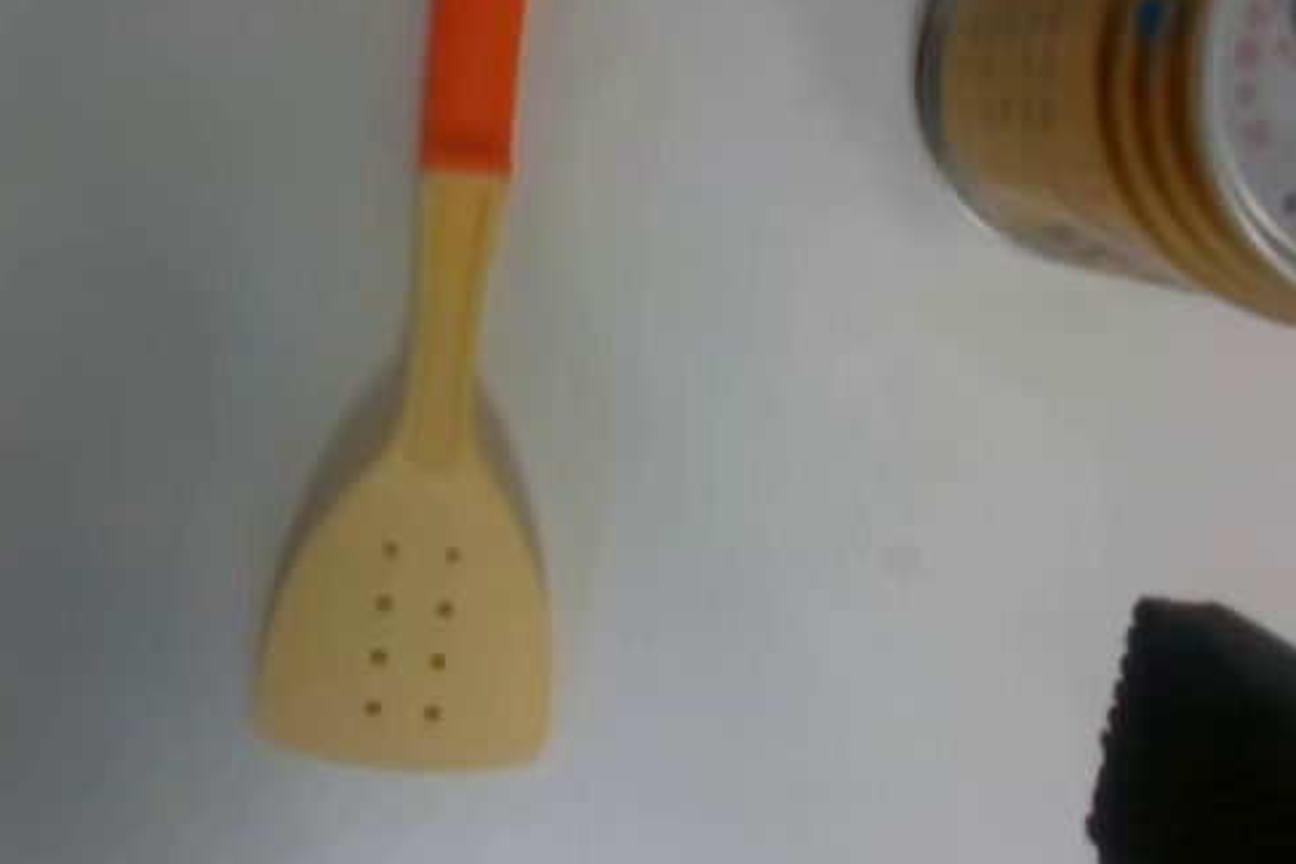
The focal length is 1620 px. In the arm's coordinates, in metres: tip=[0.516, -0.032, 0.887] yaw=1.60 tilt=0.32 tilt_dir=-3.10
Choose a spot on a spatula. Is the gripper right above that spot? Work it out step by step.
Spatula: pixel (452, 342)
Where the gripper would land: (441, 448)
Error right in the picture ~ 0.001 m
Error up in the picture ~ 0.016 m
Picture right, in the arm's axes = (cos(yaw), sin(yaw)) = (cos(1.60), sin(1.60)) = (-0.029, 1.000)
Picture up, in the arm's axes = (-sin(yaw), cos(yaw)) = (-1.000, -0.029)
Move = error right * picture right + error up * picture up = 0.001 * (-0.029, 1.000) + 0.016 * (-1.000, -0.029) = (-0.016, 0.001) m
New position = tip + move = (0.516, -0.032) + (-0.016, 0.001) = (0.500, -0.031) m
Length of the move = sqrt((-0.016)**2 + 0.001**2) = 0.016 m
Lined up (within 0.02 m)? 0.016 < 0.02, so yes
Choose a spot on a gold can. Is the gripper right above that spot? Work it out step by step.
Gold can: pixel (1150, 73)
Where the gripper would land: (441, 448)
Error right in the picture ~ 0.075 m
Error up in the picture ~ 0.052 m
Picture right, in the arm's axes = (cos(yaw), sin(yaw)) = (cos(1.60), sin(1.60)) = (-0.029, 1.000)
Picture up, in the arm's axes = (-sin(yaw), cos(yaw)) = (-1.000, -0.029)
Move = error right * picture right + error up * picture up = 0.075 * (-0.029, 1.000) + 0.052 * (-1.000, -0.029) = (-0.054, 0.073) m
New position = tip + move = (0.516, -0.032) + (-0.054, 0.073) = (0.462, 0.041) m
Length of the move = sqrt((-0.054)**2 + 0.073**2) = 0.091 m
Lined up (within 0.02 m)? 0.091 >= 0.02, so no
